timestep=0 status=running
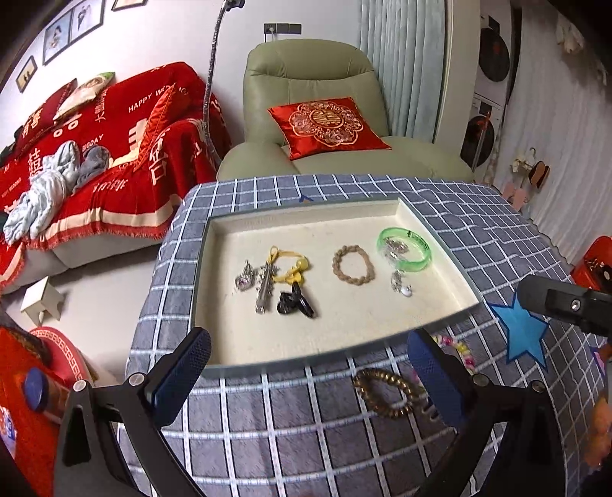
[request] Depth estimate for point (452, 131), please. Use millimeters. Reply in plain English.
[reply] The depth is 1026 mm.
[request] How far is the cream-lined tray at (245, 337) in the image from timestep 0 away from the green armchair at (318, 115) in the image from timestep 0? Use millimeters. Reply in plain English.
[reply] About 940 mm.
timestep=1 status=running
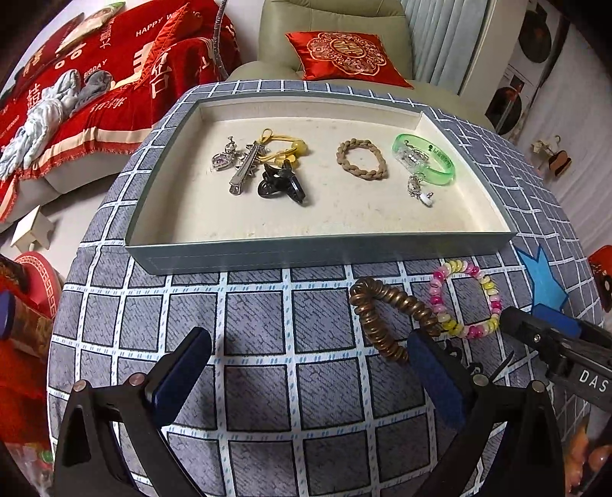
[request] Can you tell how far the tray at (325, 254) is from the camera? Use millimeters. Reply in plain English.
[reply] 135 mm or so.
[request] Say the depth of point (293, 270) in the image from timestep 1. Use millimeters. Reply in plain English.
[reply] The depth is 146 mm.
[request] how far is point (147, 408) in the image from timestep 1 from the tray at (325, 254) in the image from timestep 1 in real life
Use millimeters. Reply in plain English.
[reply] It comes to 116 mm.
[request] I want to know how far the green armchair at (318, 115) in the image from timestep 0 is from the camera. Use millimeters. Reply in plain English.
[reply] 850 mm, roughly.
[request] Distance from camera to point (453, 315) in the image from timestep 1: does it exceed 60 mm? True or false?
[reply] true
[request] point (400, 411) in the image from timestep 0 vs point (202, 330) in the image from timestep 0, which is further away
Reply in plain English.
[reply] Farther: point (400, 411) in the image from timestep 0
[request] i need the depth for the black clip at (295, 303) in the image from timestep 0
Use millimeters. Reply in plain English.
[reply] 228 mm or so.
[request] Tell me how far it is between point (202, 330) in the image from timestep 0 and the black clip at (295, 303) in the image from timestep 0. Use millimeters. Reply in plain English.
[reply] About 133 mm, straight-line.
